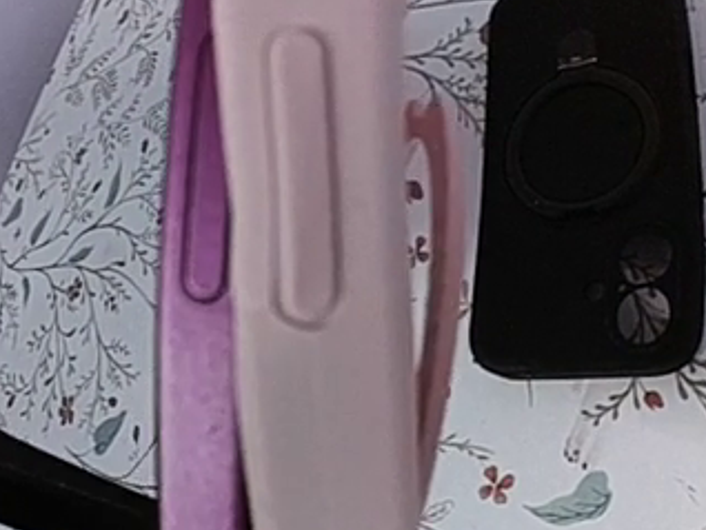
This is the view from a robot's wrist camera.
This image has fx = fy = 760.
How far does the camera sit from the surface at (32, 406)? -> Approximately 43.9 centimeters.
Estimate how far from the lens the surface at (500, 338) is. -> Approximately 23.3 centimeters.
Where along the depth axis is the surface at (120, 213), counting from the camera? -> Approximately 43.2 centimeters.
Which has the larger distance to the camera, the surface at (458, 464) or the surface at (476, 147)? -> The surface at (476, 147).
